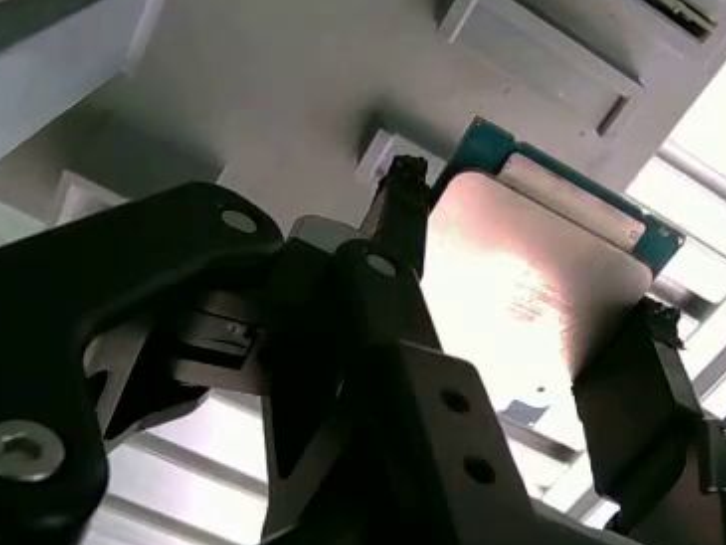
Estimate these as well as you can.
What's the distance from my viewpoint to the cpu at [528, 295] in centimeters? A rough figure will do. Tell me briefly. Estimated at 14 cm.
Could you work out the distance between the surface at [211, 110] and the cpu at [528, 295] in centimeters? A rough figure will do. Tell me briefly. Looks like 13 cm.
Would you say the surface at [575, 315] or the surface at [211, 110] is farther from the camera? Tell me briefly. the surface at [211, 110]
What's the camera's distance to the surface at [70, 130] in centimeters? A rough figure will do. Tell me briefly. Approximately 25 cm.
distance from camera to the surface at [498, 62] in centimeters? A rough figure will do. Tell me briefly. Roughly 21 cm.
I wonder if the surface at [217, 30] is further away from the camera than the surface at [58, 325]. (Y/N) Y
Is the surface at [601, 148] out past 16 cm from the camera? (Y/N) Y
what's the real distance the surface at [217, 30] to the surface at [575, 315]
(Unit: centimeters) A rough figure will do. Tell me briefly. Just about 14 cm.
